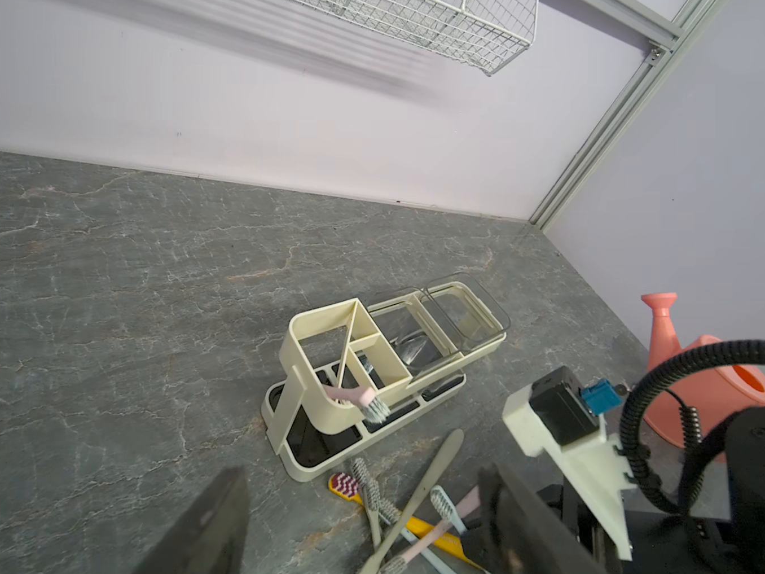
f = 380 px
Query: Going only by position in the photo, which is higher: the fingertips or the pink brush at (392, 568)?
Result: The fingertips.
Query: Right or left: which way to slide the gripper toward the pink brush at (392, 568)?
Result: Right.
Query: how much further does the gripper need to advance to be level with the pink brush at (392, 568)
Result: Roughly 104 millimetres.
